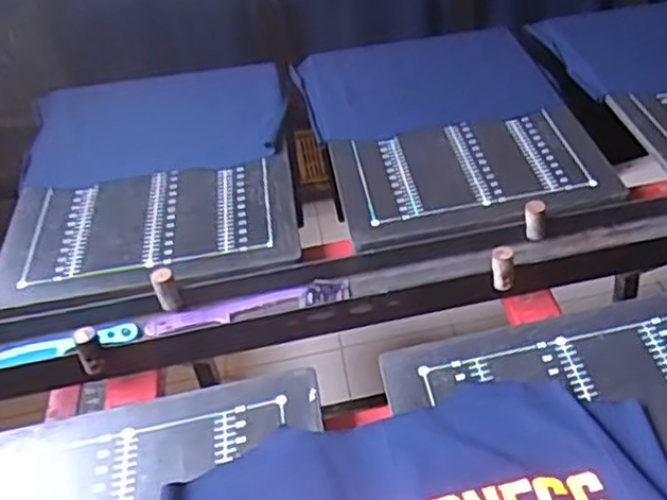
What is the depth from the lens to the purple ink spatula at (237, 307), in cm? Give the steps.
Opposite edges: (143, 328), (349, 286)
Real size across the view ~ 25.9 cm
Size in the image = sqrt((349 - 143)**2 + (328 - 286)**2) = 210 px
Focal length ~ 750 px
Distance from the camera = focal length * real size / size in the image = 750 * 25.9 / 210 = 92.5 cm
